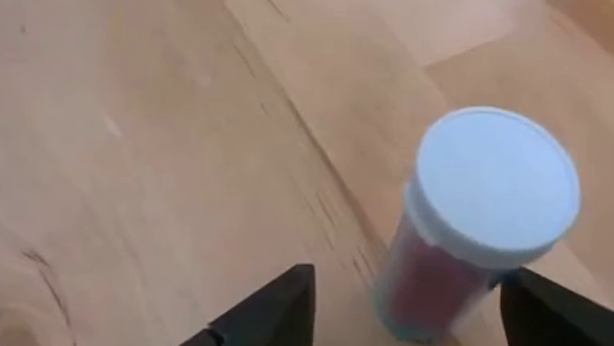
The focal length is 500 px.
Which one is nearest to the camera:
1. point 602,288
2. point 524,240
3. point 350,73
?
point 524,240

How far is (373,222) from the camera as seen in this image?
14.2 cm

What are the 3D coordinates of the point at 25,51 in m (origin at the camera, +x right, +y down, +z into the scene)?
(-0.090, -0.039, 0.174)

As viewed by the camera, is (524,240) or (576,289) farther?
(576,289)

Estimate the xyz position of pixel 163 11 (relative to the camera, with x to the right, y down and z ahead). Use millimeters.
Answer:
(-49, -56, 184)

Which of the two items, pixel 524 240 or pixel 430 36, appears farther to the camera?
pixel 430 36

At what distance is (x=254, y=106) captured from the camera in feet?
0.534

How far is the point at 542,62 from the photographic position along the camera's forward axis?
6.87 inches

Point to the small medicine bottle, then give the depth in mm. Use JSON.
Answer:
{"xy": [491, 200], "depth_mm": 72}

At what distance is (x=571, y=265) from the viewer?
5.27 inches

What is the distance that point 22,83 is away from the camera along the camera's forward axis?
0.167m

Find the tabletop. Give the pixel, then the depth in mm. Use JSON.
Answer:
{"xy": [111, 105], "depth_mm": 163}

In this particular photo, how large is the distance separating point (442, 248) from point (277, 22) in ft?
0.425

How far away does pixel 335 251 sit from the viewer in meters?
0.137

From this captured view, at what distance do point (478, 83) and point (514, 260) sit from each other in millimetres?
112

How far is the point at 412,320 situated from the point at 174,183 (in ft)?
0.255

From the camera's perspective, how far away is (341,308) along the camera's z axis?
0.421 ft

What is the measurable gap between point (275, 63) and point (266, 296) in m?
0.103

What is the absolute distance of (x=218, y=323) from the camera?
3.04 inches
